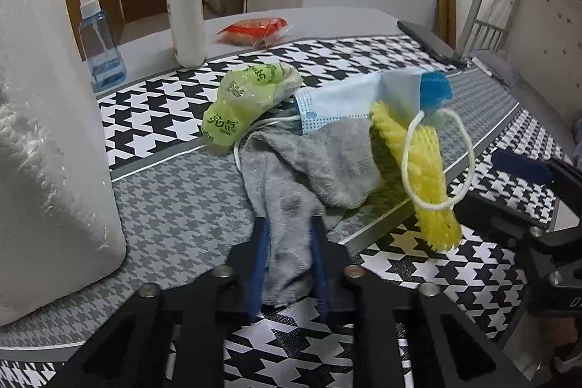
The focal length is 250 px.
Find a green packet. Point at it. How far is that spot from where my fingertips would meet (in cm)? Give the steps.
Where the fingertips would meet: at (286, 224), depth ≈ 13.1 cm
Green packet: at (245, 105), depth ≈ 15.2 cm
Forward = object depth - fingertip depth = 15.2 - 13.1 = 2.1 cm
Right of the fingertips ≈ -2.6 cm
Down from the fingertips ≈ -6.9 cm
Straight-line distance = √(forward² + right² + down²) = √(2.1² + (-2.6)² + (-6.9)²) = 7.7 cm
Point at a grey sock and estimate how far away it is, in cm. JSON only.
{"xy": [306, 170], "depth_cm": 13.9}
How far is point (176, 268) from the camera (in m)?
0.113
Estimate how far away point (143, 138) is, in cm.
17.1
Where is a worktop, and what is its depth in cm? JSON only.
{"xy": [189, 214], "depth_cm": 13.5}
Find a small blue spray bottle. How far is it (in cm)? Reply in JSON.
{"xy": [99, 49], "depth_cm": 18.8}
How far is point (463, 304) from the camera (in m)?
0.102
